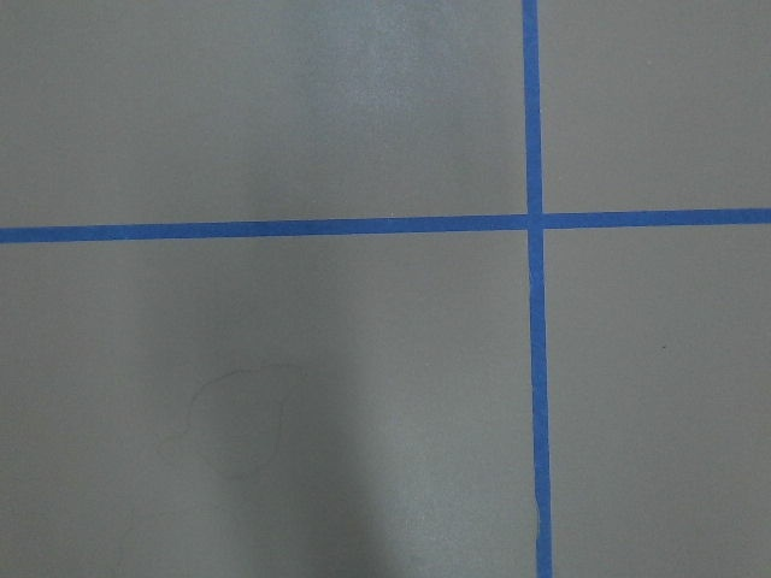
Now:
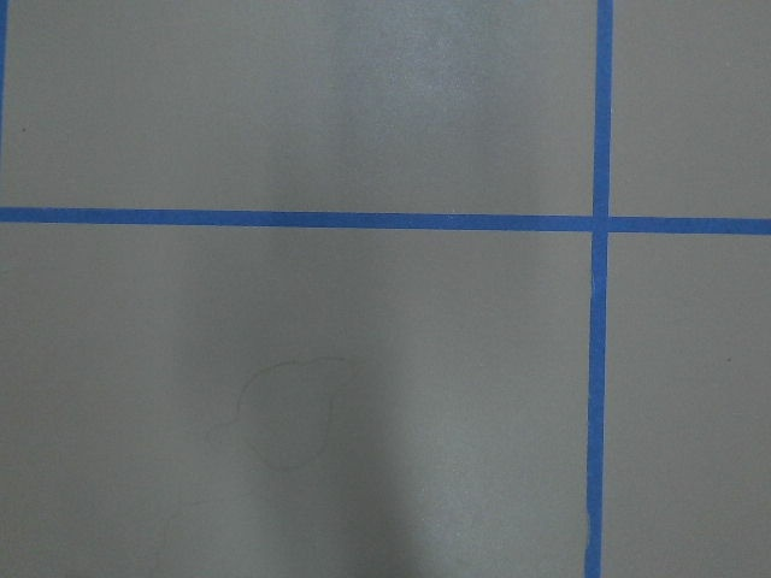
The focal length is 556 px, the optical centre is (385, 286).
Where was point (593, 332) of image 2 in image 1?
[533, 327]
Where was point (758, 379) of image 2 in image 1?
[692, 365]
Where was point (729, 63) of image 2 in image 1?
[651, 61]
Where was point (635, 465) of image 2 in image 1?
[580, 454]
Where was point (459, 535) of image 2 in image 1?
[413, 532]
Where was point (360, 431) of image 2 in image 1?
[311, 436]
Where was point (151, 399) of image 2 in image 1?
[100, 415]
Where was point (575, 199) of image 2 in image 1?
[510, 198]
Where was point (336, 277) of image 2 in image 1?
[281, 285]
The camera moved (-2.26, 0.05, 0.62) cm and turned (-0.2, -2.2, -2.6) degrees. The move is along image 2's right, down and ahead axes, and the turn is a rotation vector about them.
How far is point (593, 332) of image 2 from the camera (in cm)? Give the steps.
Match in image 1: (533, 327)
Lens distortion: small
Without the rotation = (533, 327) rotated by (0.2, 2.2, 2.6) degrees = (554, 333)
Disparity in x = 554 − 593 = -39 px
Pixels from centre = 554 − 385 = 169 px
Depth = (focal length × move right − pixels from centre × move ahead) ÷ disparity = (556 × (-2.26) − 169 × 0.62) ÷ (-39) = (-1256.56 − 104.78) ÷ (-39) = -1361.34 ÷ (-39) = 34.9 cm
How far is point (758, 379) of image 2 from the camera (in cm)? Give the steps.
Match in image 1: (692, 365)
Lens distortion: small
Without the rotation = (692, 365) rotated by (0.2, 2.2, 2.6) degrees = (716, 379)
Disparity in x = 716 − 758 = -42 px
Pixels from centre = 716 − 385 = 331 px
Depth = (focal length × move right − pixels from centre × move ahead) ÷ disparity = (556 × (-2.26) − 331 × 0.62) ÷ (-42) = (-1256.56 − 205.22) ÷ (-42) = -1461.78 ÷ (-42) = 34.8 cm
